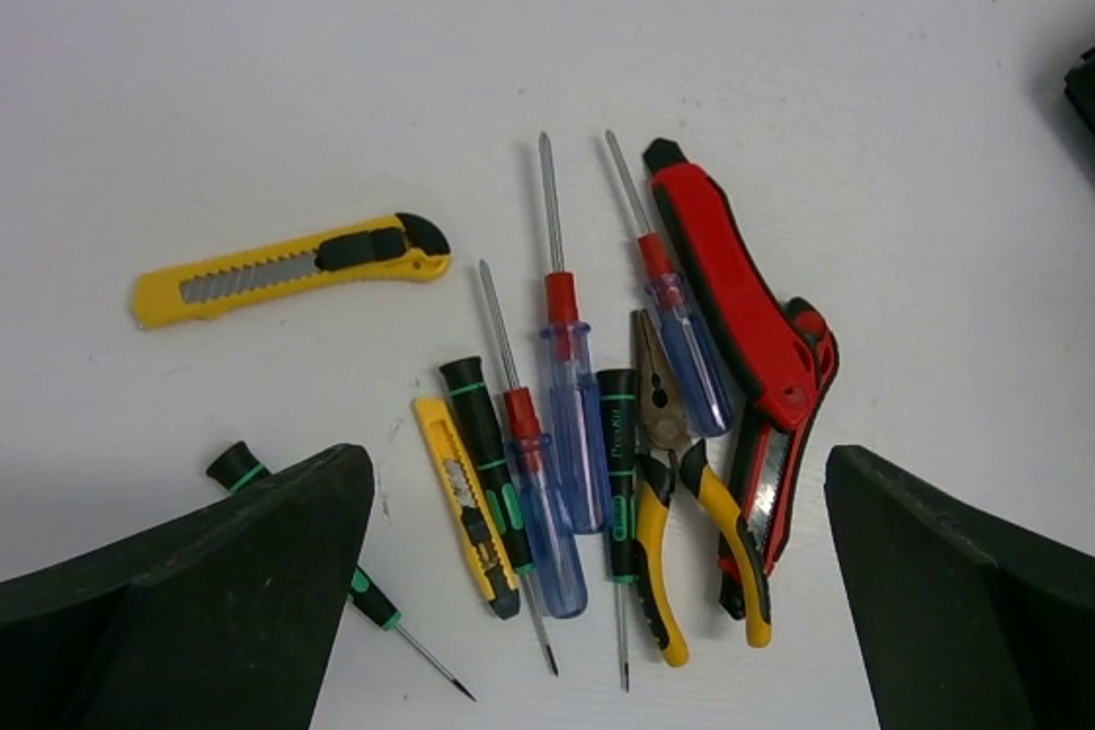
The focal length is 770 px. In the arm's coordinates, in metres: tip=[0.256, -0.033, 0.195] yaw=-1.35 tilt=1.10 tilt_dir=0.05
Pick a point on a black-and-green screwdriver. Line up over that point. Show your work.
Black-and-green screwdriver: at (237, 465)
Spot straight below the gripper: (474, 495)
Offset right in the image ~ -0.092 m
Offset up in the image ~ 0.010 m
Image right, in the arm's axes = (cos(yaw), sin(yaw)) = (cos(-1.35), sin(-1.35)) = (0.219, -0.976)
Image up, in the arm's axes = (-sin(yaw), cos(yaw)) = (0.976, 0.219)
Move = offset right * image right + offset up * image up = -0.092 * (0.219, -0.976) + 0.010 * (0.976, 0.219) = (-0.010, 0.092) m
Target = tip + move = (0.256, -0.033) + (-0.010, 0.092) = (0.246, 0.059) m
Length of the move = sqrt((-0.010)**2 + 0.092**2) = 0.093 m
Already lined up (within 0.02 m)? 0.093 >= 0.02, so no
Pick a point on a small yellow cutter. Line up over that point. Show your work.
Small yellow cutter: at (479, 537)
Spot straight below the gripper: (474, 495)
Offset right in the image ~ 0.003 m
Offset up in the image ~ -0.018 m
Image right, in the arm's axes = (cos(yaw), sin(yaw)) = (cos(-1.35), sin(-1.35)) = (0.219, -0.976)
Image up, in the arm's axes = (-sin(yaw), cos(yaw)) = (0.976, 0.219)
Move = offset right * image right + offset up * image up = 0.003 * (0.219, -0.976) + (-0.018) * (0.976, 0.219) = (-0.017, -0.007) m
Target = tip + move = (0.256, -0.033) + (-0.017, -0.007) = (0.239, -0.040) m
Length of the move = sqrt((-0.017)**2 + (-0.007)**2) = 0.018 m
Already lined up (within 0.02 m)? 0.018 < 0.02, so yes
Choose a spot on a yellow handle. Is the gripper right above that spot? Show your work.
Yellow handle: at (656, 479)
Spot straight below the gripper: (474, 495)
Offset right in the image ~ 0.082 m
Offset up in the image ~ 0.008 m
Image right, in the arm's axes = (cos(yaw), sin(yaw)) = (cos(-1.35), sin(-1.35)) = (0.219, -0.976)
Image up, in the arm's axes = (-sin(yaw), cos(yaw)) = (0.976, 0.219)
Move = offset right * image right + offset up * image up = 0.082 * (0.219, -0.976) + 0.008 * (0.976, 0.219) = (0.026, -0.078) m
Target = tip + move = (0.256, -0.033) + (0.026, -0.078) = (0.282, -0.111) m
Length of the move = sqrt(0.026**2 + (-0.078)**2) = 0.082 m
Lined up (within 0.02 m)? 0.082 >= 0.02, so no
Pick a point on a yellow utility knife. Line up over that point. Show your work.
Yellow utility knife: at (397, 244)
Spot straight below the gripper: (474, 495)
Offset right in the image ~ -0.037 m
Offset up in the image ~ 0.106 m
Image right, in the arm's axes = (cos(yaw), sin(yaw)) = (cos(-1.35), sin(-1.35)) = (0.219, -0.976)
Image up, in the arm's axes = (-sin(yaw), cos(yaw)) = (0.976, 0.219)
Move = offset right * image right + offset up * image up = -0.037 * (0.219, -0.976) + 0.106 * (0.976, 0.219) = (0.095, 0.059) m
Target = tip + move = (0.256, -0.033) + (0.095, 0.059) = (0.351, 0.026) m
Length of the move = sqrt(0.095**2 + 0.059**2) = 0.112 m
Already lined up (within 0.02 m)? 0.112 >= 0.02, so no
